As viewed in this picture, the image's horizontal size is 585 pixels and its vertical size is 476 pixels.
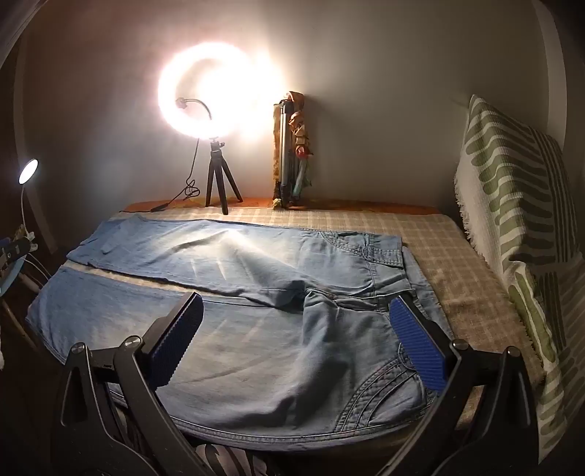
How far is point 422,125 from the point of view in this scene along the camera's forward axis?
0.499 m

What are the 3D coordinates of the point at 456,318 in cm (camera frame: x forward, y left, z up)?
(28.8, -27.8, -13.6)

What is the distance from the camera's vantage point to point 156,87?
0.493 m

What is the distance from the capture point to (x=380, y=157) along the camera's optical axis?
0.580 meters

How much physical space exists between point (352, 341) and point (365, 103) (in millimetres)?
560

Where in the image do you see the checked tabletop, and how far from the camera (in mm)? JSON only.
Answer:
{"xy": [456, 264], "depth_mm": 382}

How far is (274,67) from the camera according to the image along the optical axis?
0.471 metres

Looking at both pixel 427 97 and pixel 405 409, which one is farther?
pixel 427 97

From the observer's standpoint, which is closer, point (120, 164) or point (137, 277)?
point (137, 277)

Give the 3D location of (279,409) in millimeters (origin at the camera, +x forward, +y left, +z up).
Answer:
(200, 15, -194)

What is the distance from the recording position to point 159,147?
2.012 ft

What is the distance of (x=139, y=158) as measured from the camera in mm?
639

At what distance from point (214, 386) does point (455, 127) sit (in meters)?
0.815

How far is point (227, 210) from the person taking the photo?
0.625m

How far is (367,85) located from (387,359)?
0.611 metres

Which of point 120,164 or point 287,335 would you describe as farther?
point 120,164

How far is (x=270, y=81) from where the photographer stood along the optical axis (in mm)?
494

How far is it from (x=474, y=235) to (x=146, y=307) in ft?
2.428
